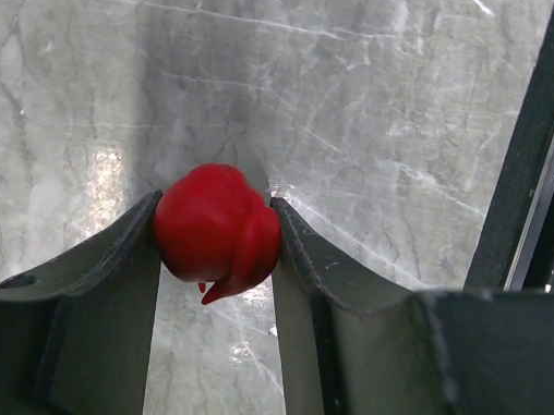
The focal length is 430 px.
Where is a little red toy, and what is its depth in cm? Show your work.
Pixel: (217, 230)
Edge pixels: (174, 184), (258, 284)
Size in the image = √((258 - 174)² + (284 - 184)²) = 131 px
Real size ≈ 3.7 cm
Depth = focal length · real size / size in the image = 430 · 3.7 / 131 = 12.1 cm
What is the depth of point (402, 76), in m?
0.160
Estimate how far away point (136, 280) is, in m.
0.104
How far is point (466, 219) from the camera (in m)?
0.173
